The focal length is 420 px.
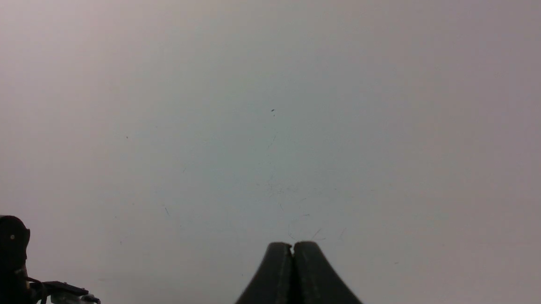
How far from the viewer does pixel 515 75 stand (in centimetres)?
53.8

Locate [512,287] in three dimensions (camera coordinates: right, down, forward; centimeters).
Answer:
(33.8, 19.0, 58.3)

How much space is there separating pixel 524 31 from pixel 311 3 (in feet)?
0.899

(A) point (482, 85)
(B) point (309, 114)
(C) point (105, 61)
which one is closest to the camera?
(A) point (482, 85)

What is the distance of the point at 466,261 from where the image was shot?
1.953 feet

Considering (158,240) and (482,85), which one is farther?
(158,240)

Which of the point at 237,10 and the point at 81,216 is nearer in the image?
the point at 237,10

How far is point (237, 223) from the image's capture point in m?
0.694

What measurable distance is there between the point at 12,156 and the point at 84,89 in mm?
218

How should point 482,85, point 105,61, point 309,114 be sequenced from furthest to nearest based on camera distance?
point 105,61 > point 309,114 > point 482,85

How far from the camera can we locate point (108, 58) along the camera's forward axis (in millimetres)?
713

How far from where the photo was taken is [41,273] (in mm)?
844

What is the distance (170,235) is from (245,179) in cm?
17.9

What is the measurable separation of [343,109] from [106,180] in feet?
1.429

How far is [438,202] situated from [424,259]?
8.9 cm

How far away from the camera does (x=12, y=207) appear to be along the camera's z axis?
83.5 cm

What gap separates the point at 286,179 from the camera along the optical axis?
25.76 inches

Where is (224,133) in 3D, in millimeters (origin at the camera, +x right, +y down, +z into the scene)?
(-72, -29, 672)

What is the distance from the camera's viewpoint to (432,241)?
60.4 centimetres

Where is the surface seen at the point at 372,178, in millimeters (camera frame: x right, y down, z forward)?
(148, 39, 614)

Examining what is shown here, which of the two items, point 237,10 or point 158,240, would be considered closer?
point 237,10

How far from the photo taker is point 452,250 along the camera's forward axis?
59.8 cm

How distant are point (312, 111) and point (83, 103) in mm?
402
